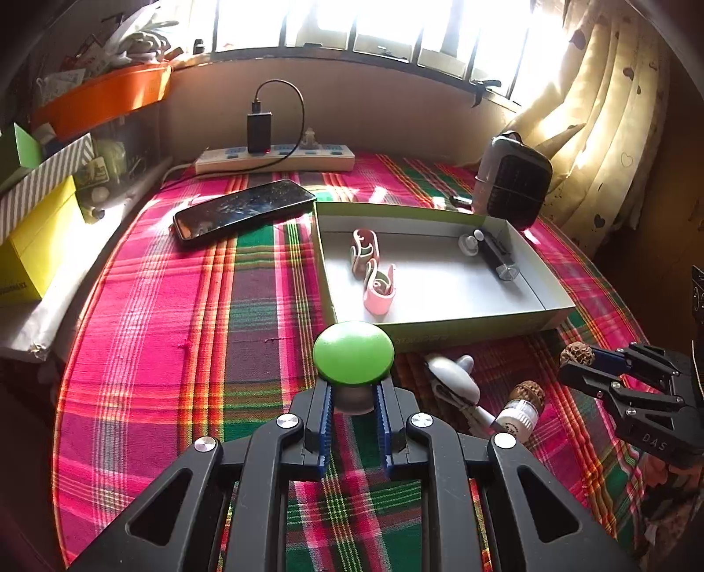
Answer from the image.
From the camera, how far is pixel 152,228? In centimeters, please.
24.3 cm
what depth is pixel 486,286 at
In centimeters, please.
25.2 cm
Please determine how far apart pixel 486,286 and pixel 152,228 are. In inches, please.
14.7 in
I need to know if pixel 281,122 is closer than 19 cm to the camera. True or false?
false
